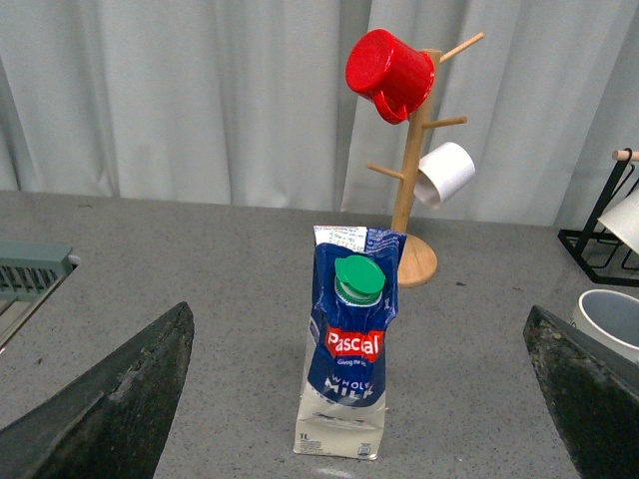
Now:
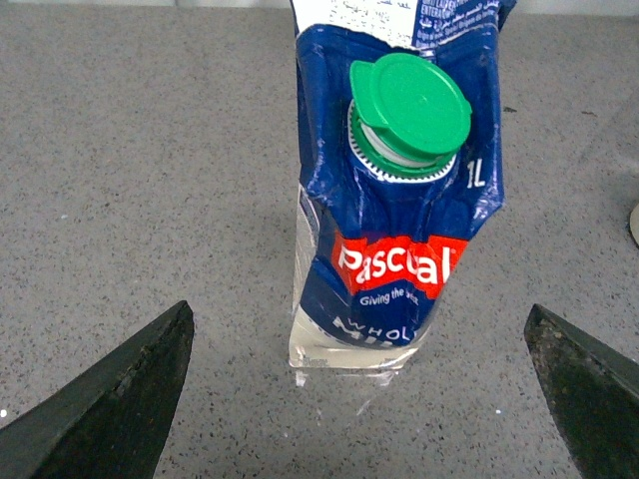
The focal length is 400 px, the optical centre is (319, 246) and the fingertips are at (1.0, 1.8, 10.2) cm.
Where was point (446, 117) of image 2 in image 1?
[373, 280]
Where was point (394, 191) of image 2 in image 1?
[353, 310]
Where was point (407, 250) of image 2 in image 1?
[361, 340]
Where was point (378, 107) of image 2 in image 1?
[345, 275]
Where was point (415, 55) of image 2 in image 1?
[363, 255]
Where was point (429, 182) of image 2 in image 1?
[368, 306]
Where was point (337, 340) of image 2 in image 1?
[327, 400]
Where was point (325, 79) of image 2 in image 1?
[326, 263]
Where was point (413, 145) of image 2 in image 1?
[359, 290]
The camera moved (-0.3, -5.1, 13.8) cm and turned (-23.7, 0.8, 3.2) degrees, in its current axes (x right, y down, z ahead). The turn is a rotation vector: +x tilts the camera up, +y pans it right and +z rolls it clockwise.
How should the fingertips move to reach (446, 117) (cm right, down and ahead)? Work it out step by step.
Same point in image 1: (373, 280)
Lens distortion: small
With the camera's turn undone = (373, 280) rotated by (23.7, -0.8, -3.2) degrees = (367, 106)
Disparity in x = 367 - 446 = -79 px
Pixels from centre = 367 - 319 = 48 px
Depth = (focal length * move right - pixels from centre * move ahead) / disparity = (400 * (-0.3) - 48 * 13.8) / (-79) = (-120 - 662.4) / (-79) = -782.4 / (-79) = 9.9 cm
Right of the camera = (x - centre x) * depth / focal length = (446 - 319) * 9.9 / 400 = 3.1 cm
Down from the camera = (y - centre y) * depth / focal length = (117 - 246) * 9.9 / 400 = -3.2 cm
From the fingertips = (right, down, depth) - fingertips = (3.1, -3.2, 9.9) - (1.0, 1.8, 10.2) = (2.1, -5.0, -0.3) cm
Between the fingers? no
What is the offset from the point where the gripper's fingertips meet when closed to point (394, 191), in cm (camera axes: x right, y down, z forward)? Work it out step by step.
Same point in image 1: (353, 310)
Lens distortion: small
With the camera's turn undone = (353, 310) rotated by (23.7, -0.8, -3.2) degrees = (347, 140)
Disparity in y = 140 - 191 = -51 px
Pixels from centre = 140 - 246 = -106 px
Depth = (focal length * move down - pixels from centre * move ahead) / disparity = (400 * (-5.1) - (-106) * 13.8) / (-51) = (-2040 - (-1462.8)) / (-51) = -577.2 / (-51) = 11.3 cm
Right of the camera = (x - centre x) * depth / focal length = (394 - 319) * 11.3 / 400 = 2.1 cm
Down from the camera = (y - centre y) * depth / focal length = (191 - 246) * 11.3 / 400 = -1.6 cm
From the fingertips = (right, down, depth) - fingertips = (2.1, -1.6, 11.3) - (1.0, 1.8, 10.2) = (1.1, -3.4, 1.1) cm
Between the fingers? no
